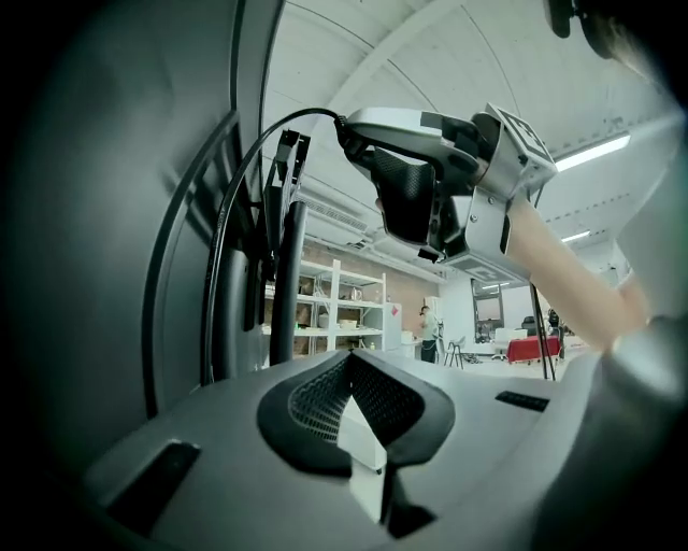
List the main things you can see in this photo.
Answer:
A gripper device with a black cable, a person's arm, white shelves, a person standing in the background, a red-covered table and ceiling lights are in view.
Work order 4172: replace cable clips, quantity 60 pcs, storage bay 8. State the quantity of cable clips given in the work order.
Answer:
60 pcs
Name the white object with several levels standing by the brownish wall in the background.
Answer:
It is a white shelving unit.
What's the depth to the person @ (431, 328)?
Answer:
325.4 centimeters
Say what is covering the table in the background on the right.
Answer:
A red cloth is covering the table.
